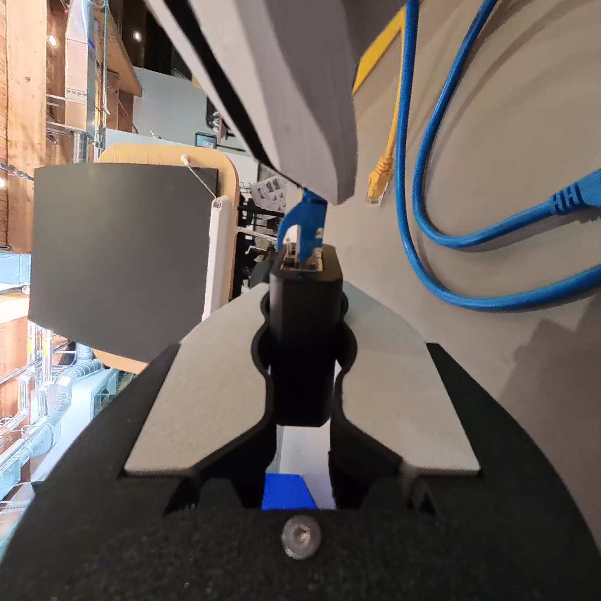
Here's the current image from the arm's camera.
Of the surface at 7,236 and the surface at 544,285, the camera is closer to the surface at 544,285.
The camera's distance to the surface at 455,444 comes out to 6 cm.
When the surface at 566,337 and the surface at 275,309 are compared by camera distance, the farther is the surface at 566,337.
From the lens, the surface at 340,389 is about 8 cm away.
The surface at 449,241 has a depth from the camera of 17 cm.
Measured point to point, the surface at 275,309 and the surface at 7,236 are 586 cm apart.
